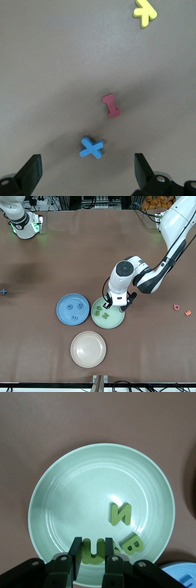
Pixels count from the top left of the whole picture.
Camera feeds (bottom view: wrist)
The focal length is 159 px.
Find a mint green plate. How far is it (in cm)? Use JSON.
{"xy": [52, 490], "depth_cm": 20.7}
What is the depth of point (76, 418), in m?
0.211
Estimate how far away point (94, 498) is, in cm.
22.7
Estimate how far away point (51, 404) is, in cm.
20.4
